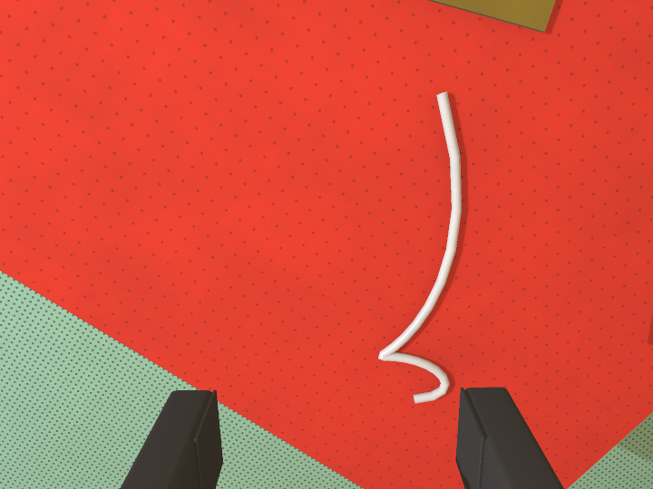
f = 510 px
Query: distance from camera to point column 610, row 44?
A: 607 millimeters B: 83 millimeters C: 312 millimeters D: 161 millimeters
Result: C
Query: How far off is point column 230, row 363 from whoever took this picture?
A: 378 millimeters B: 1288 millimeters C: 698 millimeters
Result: A
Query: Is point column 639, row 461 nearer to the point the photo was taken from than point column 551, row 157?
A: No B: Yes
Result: A
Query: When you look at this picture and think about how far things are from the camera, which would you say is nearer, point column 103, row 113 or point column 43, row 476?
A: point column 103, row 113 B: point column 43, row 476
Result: A
